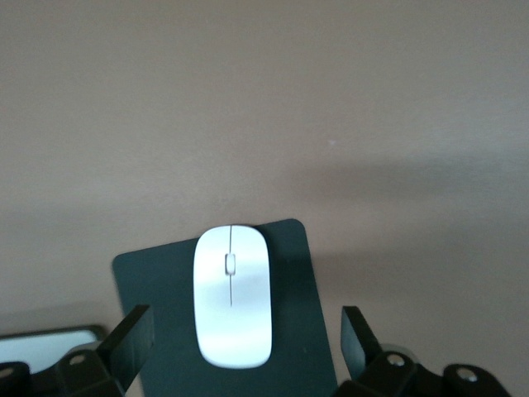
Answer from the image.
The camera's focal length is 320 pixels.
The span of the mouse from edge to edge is 56 mm.
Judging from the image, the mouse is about 114 mm long.
